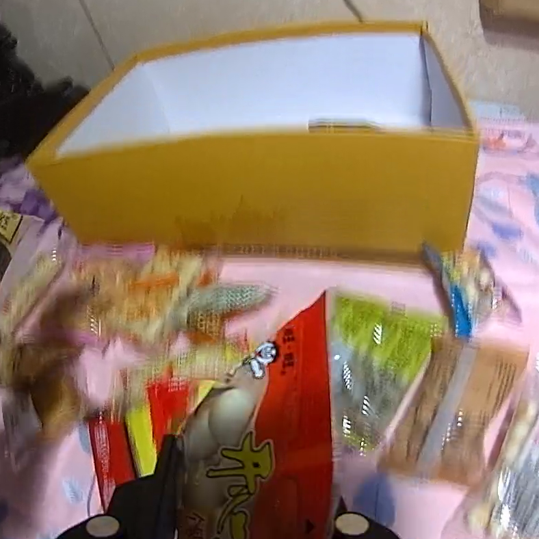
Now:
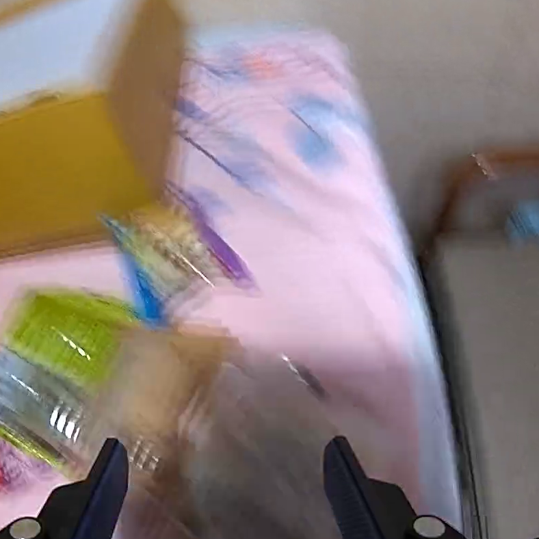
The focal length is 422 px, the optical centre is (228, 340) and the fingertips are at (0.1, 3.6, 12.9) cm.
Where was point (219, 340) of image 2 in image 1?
[525, 355]
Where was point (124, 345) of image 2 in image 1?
[451, 347]
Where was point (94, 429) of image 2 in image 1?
[420, 411]
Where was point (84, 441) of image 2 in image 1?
[403, 423]
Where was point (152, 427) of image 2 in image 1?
[475, 416]
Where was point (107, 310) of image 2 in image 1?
[408, 319]
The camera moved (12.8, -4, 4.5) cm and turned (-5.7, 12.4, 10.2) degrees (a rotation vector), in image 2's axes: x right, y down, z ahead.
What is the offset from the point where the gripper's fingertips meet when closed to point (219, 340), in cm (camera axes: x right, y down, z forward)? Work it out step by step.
In image 1: (525, 355)
Lens distortion: too large to triangulate
Estimated depth ~ 19.9 cm
Right of the camera = (x - centre x) * depth / focal length = (219 - 228) * 19.9 / 422 = -0.4 cm
Down from the camera = (y - centre y) * depth / focal length = (340 - 340) * 19.9 / 422 = 0.0 cm
From the fingertips = (right, down, depth) - fingertips = (-0.4, 0.0, 19.9) - (0.1, 3.6, 12.9) = (-0.5, -3.6, 7.0) cm
Between the fingers? no
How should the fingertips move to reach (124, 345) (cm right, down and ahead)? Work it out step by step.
In image 1: (451, 347)
Lens distortion: too large to triangulate
Estimated depth ~ 20.0 cm
Right of the camera ~ -5.1 cm
Down from the camera ~ 0.2 cm
From the fingertips = (right, down, depth) - fingertips = (-5.1, 0.2, 20.0) - (0.1, 3.6, 12.9) = (-5.2, -3.4, 7.1) cm
Between the fingers? no
